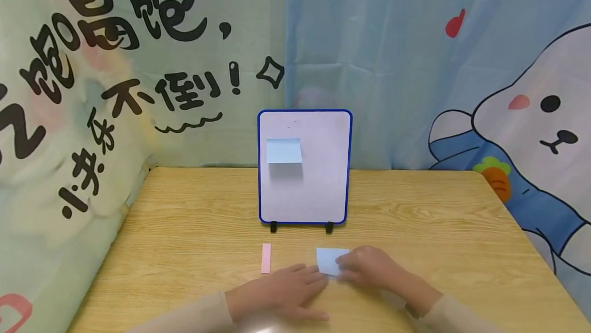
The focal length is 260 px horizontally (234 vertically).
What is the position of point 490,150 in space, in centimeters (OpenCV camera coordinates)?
(54.2, -5.0, 77.7)

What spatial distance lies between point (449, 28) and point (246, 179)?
0.601 m

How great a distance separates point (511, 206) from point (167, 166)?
0.986 metres

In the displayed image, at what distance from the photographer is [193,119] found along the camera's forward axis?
0.653 m

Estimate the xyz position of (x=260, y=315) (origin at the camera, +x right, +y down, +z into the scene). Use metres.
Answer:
(-0.061, 0.285, 0.444)

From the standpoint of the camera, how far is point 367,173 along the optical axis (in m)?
0.819

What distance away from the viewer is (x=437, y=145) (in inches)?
30.71

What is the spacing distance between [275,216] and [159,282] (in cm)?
29.9

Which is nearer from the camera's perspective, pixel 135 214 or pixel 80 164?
pixel 80 164

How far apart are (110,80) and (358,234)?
687mm

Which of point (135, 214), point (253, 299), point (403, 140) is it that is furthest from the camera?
point (403, 140)

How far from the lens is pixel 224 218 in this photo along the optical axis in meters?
0.674

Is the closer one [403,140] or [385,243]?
[385,243]

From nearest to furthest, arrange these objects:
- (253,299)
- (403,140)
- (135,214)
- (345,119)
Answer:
(253,299) → (345,119) → (135,214) → (403,140)

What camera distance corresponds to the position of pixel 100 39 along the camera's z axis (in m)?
0.498

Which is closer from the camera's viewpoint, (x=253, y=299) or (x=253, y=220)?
(x=253, y=299)

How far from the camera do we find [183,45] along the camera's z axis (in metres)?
0.512

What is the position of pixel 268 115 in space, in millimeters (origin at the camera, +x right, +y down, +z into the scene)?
(-61, -126, 595)

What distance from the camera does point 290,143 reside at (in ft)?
1.997

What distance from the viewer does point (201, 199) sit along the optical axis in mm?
713

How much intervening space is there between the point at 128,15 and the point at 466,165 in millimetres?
948

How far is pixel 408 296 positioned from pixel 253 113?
540mm

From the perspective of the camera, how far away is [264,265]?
1.923 feet
